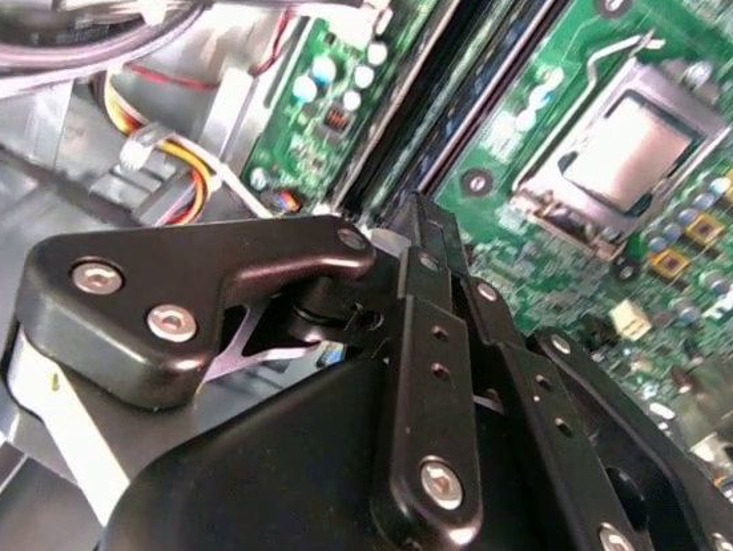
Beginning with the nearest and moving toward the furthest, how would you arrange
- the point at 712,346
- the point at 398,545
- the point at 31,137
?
the point at 398,545
the point at 31,137
the point at 712,346

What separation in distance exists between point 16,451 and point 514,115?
20.0 centimetres

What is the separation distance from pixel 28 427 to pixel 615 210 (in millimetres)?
191

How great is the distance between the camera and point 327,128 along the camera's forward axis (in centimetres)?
19.0

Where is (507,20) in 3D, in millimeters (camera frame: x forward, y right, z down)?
(166, 46, -82)

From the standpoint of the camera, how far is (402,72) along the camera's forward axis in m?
0.172

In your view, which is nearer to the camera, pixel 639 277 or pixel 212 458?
pixel 212 458

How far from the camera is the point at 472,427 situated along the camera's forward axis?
78mm

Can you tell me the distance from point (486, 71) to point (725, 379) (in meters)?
0.178

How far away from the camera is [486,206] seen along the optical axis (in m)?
0.206

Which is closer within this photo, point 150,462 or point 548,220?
point 150,462

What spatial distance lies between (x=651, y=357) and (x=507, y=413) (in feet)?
0.599

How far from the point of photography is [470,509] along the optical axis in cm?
6.5

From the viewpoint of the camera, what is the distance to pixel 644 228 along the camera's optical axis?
7.90 inches

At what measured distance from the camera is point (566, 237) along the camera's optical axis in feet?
0.679

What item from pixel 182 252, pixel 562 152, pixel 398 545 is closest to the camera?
pixel 398 545

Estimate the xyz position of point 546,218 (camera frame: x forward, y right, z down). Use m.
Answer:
(0.204, 0.070, -0.022)

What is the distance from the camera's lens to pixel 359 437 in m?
0.076

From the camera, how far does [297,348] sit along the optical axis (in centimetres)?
11.2

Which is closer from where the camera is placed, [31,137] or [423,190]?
[31,137]

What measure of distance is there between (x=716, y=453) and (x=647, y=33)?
179 mm

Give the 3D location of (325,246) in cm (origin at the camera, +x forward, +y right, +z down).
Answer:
(11.3, -0.9, -0.6)

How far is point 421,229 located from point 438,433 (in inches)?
3.23
